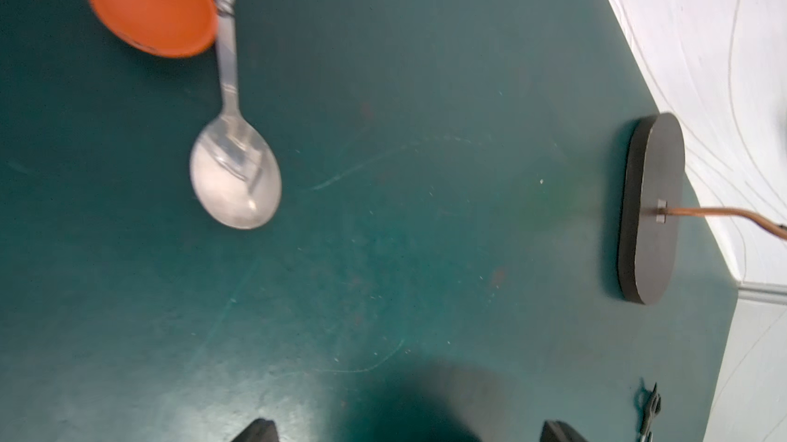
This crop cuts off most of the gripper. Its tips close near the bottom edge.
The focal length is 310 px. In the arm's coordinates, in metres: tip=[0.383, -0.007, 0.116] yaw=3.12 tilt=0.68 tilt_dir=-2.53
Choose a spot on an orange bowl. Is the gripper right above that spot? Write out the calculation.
Orange bowl: at (164, 23)
Where the gripper would land: (312, 343)
Gap right in the picture ≈ -0.059 m
Gap up in the picture ≈ 0.139 m
Picture right, in the arm's axes = (cos(yaw), sin(yaw)) = (cos(3.12), sin(3.12)) = (-1.000, 0.022)
Picture up, in the arm's axes = (-sin(yaw), cos(yaw)) = (-0.022, -1.000)
Move = gap right · picture right + gap up · picture up = -0.059 · (-1.000, 0.022) + 0.139 · (-0.022, -1.000) = (0.056, -0.140) m
Goal = tip + move = (0.383, -0.007) + (0.056, -0.140) = (0.439, -0.147) m
Distance to move = √(0.056² + (-0.140)²) = 0.151 m
Lined up (within 0.02 m)? 0.151 ≥ 0.02, so no
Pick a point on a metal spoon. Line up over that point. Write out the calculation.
Metal spoon: at (236, 175)
Where the gripper would land: (312, 343)
Gap right in the picture ≈ -0.037 m
Gap up in the picture ≈ 0.083 m
Picture right, in the arm's axes = (cos(yaw), sin(yaw)) = (cos(3.12), sin(3.12)) = (-1.000, 0.022)
Picture up, in the arm's axes = (-sin(yaw), cos(yaw)) = (-0.022, -1.000)
Move = gap right · picture right + gap up · picture up = -0.037 · (-1.000, 0.022) + 0.083 · (-0.022, -1.000) = (0.035, -0.084) m
Goal = tip + move = (0.383, -0.007) + (0.035, -0.084) = (0.418, -0.091) m
Distance to move = √(0.035² + (-0.084)²) = 0.091 m
Lined up before moving (within 0.02 m)? 0.091 ≥ 0.02, so no
